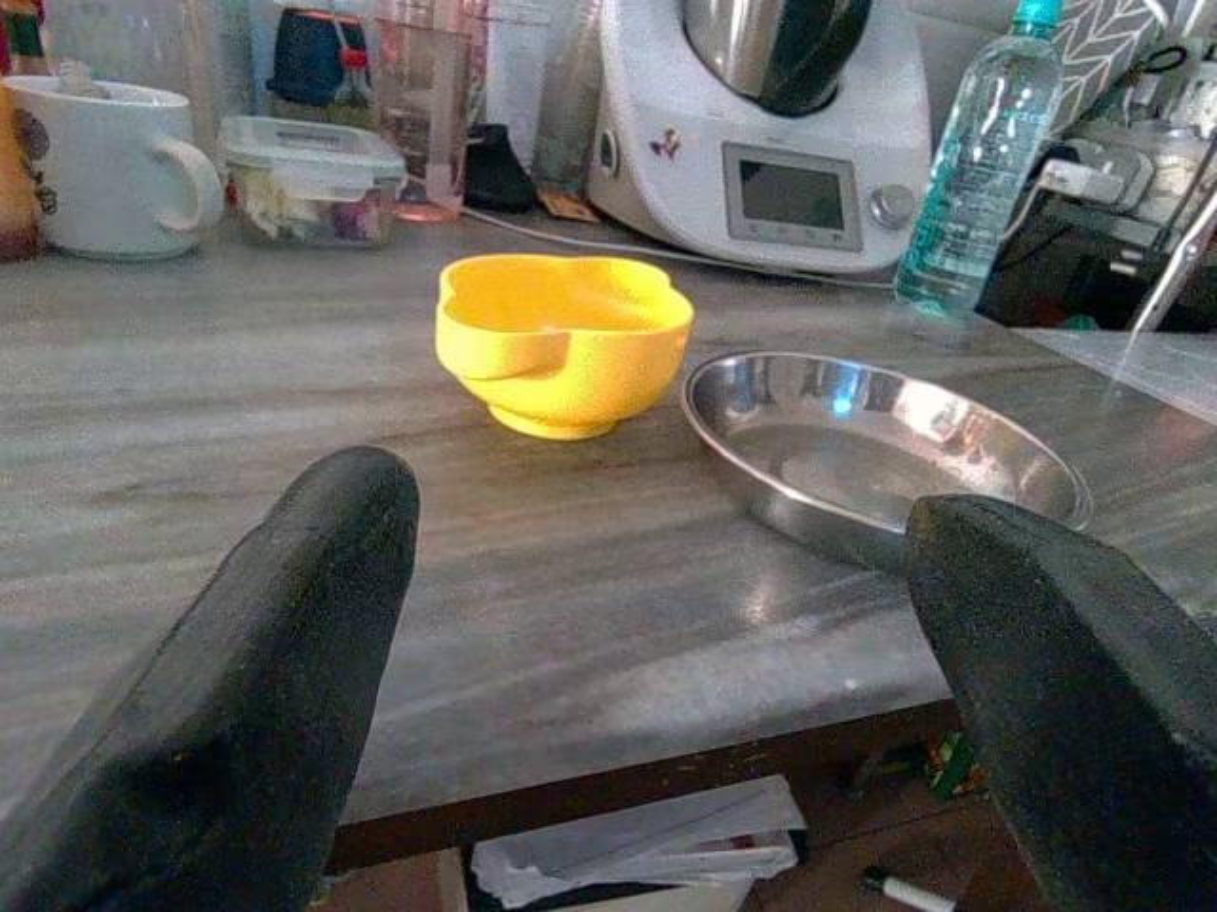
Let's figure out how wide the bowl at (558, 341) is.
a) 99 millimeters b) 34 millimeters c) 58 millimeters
a
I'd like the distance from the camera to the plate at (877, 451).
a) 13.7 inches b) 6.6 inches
a
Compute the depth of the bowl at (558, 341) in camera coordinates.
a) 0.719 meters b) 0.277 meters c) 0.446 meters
b
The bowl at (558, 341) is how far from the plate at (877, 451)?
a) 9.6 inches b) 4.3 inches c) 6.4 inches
c
